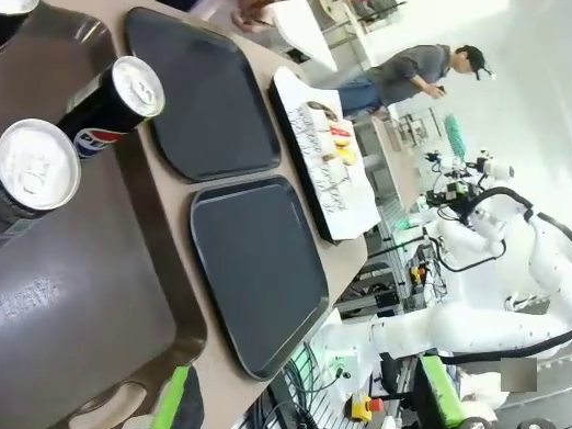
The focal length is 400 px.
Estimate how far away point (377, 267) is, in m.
2.887
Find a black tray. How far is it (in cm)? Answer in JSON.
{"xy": [250, 232], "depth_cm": 58.9}
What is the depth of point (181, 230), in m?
0.456
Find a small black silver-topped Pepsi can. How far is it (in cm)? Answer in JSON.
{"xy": [29, 177], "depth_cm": 17.3}
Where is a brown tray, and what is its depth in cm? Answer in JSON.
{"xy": [41, 326], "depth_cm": 27.0}
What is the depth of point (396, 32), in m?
3.911
